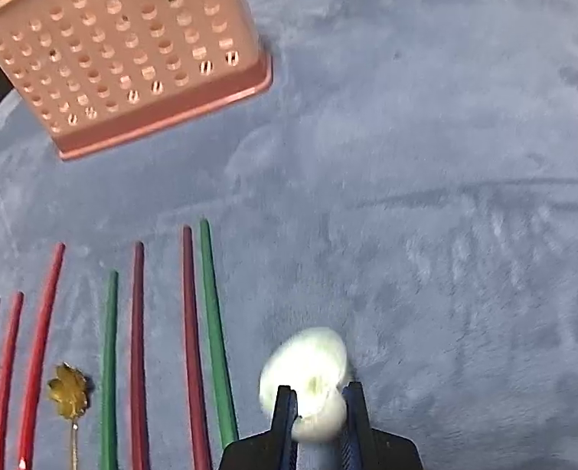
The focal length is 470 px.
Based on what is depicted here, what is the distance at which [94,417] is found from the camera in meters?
0.21

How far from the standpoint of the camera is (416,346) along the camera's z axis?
0.18 meters

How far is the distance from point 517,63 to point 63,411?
347 millimetres

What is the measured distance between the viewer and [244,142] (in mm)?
301

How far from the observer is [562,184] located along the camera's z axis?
0.21 m

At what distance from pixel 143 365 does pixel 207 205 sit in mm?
100

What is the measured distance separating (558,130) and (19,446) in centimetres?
34.8

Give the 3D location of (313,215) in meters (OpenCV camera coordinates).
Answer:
(0.013, -0.010, 0.245)

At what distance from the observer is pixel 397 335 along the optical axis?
190 mm

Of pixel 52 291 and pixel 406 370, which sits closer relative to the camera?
pixel 406 370

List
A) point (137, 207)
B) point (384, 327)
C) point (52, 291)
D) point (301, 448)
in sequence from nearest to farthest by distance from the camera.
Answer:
point (301, 448), point (384, 327), point (52, 291), point (137, 207)

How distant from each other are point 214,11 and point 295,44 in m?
0.10

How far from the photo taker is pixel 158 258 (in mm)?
259

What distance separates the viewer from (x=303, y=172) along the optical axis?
26.8cm

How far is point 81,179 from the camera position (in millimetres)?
339

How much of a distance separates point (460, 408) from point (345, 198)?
123 mm

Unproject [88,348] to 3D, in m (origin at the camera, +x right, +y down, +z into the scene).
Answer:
(-0.109, 0.058, 0.234)

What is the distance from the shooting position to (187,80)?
32.0 cm

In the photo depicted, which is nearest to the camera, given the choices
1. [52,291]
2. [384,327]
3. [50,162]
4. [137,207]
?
[384,327]

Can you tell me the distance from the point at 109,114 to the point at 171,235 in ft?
0.43

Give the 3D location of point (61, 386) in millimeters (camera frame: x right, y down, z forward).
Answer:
(-115, 72, 209)

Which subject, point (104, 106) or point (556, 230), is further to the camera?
point (104, 106)
